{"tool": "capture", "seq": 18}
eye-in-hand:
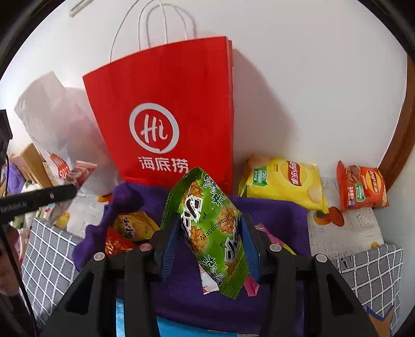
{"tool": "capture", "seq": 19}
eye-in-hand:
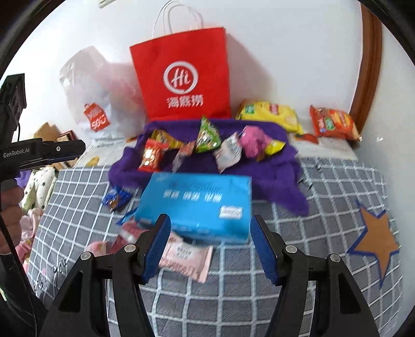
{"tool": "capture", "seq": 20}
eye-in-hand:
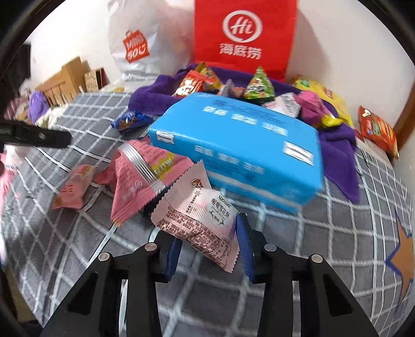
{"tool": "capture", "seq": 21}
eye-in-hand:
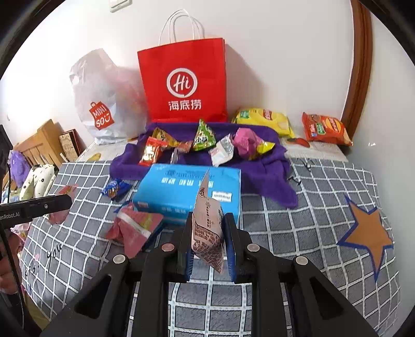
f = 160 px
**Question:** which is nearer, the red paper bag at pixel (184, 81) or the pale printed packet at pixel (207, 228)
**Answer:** The pale printed packet.

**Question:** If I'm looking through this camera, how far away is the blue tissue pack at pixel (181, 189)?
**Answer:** 22.0 centimeters.

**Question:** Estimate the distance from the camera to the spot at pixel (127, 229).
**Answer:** 18.7 centimeters.

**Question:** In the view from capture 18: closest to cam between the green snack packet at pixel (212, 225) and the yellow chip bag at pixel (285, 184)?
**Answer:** The green snack packet.

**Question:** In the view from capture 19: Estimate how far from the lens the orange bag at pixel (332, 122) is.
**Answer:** 36.1 centimeters.

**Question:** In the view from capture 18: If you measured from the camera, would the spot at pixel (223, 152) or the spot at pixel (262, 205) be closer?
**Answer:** The spot at pixel (223, 152).

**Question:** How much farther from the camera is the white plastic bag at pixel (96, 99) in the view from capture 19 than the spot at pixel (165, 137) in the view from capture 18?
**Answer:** 8.4 centimeters.

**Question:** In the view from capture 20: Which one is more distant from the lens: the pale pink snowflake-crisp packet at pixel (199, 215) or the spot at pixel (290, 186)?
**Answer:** The spot at pixel (290, 186).

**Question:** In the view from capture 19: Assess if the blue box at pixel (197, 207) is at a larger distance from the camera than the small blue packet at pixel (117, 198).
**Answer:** No.

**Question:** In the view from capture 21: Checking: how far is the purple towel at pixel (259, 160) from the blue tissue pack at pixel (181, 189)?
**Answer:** 18.9 centimeters.

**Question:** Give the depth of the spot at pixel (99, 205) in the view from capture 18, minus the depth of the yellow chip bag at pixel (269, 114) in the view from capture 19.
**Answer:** -8.1 centimeters.

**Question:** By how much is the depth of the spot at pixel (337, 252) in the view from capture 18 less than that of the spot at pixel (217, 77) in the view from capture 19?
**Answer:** 12.0 centimeters.

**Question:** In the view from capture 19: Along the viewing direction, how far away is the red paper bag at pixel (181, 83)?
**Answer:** 33.2 centimeters.

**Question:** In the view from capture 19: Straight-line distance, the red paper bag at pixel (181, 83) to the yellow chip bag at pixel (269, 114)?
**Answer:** 24.2 centimeters.

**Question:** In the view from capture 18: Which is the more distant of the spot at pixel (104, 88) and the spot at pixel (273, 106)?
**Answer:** The spot at pixel (273, 106).

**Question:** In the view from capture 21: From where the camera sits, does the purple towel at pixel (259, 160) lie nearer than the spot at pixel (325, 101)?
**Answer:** Yes.

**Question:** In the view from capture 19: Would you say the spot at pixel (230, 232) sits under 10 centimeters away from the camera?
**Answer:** No.

